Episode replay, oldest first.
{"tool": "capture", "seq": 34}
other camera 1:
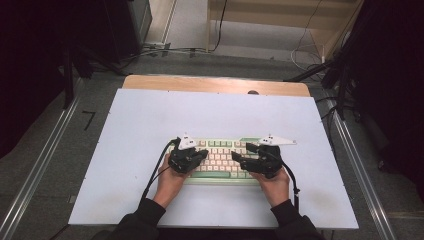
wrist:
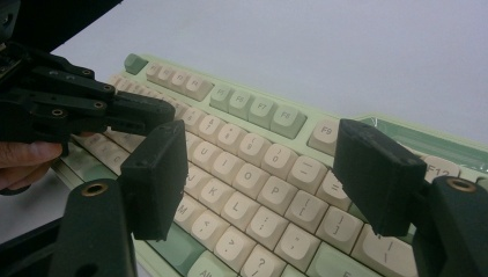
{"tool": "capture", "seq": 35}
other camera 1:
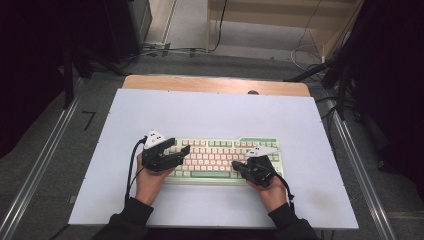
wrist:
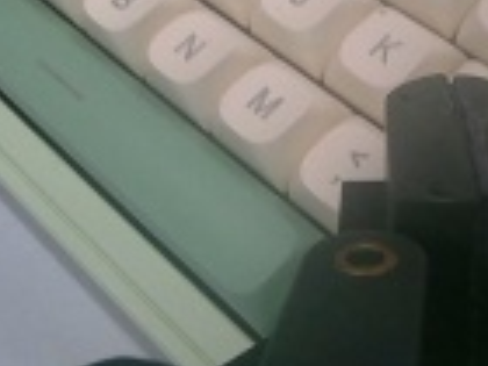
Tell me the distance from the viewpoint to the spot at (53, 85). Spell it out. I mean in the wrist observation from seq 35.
fourteen centimetres
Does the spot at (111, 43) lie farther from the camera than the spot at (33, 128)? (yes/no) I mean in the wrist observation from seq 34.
yes
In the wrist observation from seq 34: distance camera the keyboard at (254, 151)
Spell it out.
sixteen centimetres
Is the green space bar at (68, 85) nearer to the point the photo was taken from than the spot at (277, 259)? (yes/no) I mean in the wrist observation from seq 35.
no
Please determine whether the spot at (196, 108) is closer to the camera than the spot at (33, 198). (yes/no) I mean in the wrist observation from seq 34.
yes
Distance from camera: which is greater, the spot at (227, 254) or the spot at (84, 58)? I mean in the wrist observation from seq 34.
the spot at (84, 58)
